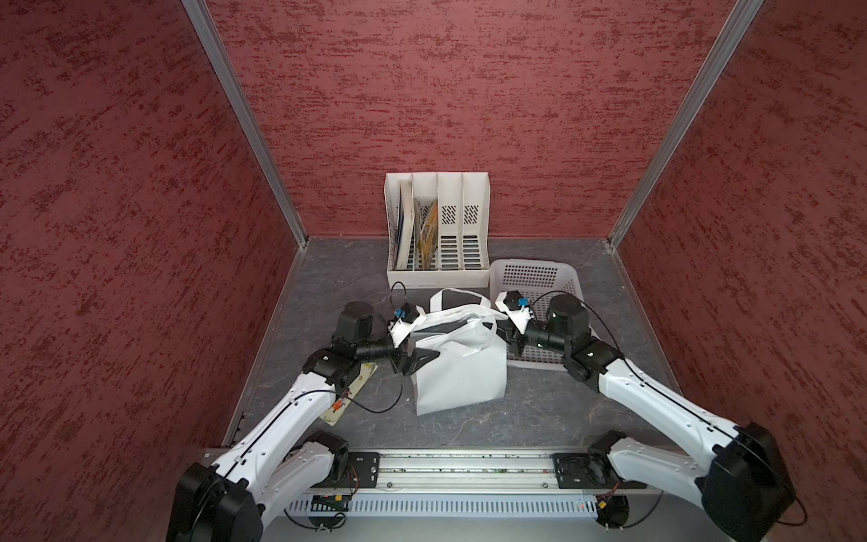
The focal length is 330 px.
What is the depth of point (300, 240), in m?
1.245
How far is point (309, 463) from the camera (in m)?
0.588
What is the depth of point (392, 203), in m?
1.109
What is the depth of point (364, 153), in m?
0.994
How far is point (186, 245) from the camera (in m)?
0.709
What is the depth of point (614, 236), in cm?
123.7
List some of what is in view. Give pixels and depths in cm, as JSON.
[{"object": "yellow story book", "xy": [426, 217], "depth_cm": 96.9}, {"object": "aluminium base rail", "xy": [403, 473], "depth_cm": 76.4}, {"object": "white perforated plastic basket", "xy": [538, 281], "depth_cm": 105.8}, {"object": "white plastic file organizer", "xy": [437, 223], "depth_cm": 104.8}]
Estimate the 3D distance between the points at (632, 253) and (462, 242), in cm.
60.8
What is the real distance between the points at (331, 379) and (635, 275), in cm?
106.5
